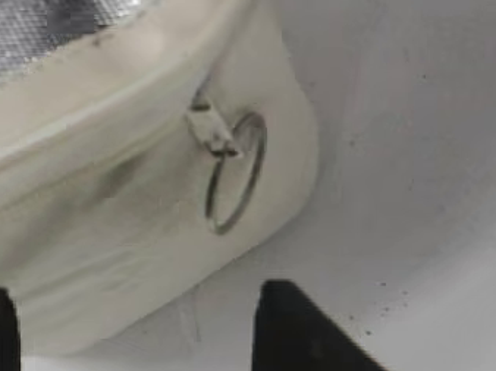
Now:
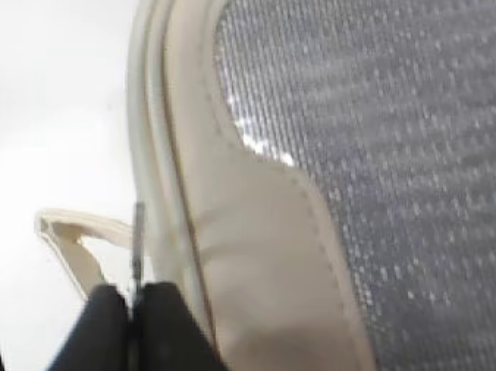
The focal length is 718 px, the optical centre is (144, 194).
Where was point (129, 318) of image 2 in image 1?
on the gripper
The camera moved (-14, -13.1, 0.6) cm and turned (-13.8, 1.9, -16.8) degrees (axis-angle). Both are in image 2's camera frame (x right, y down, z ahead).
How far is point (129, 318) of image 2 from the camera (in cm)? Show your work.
In image 1: it moves with the camera, so can't triangulate
Depth by eye ≈ 10.5 cm
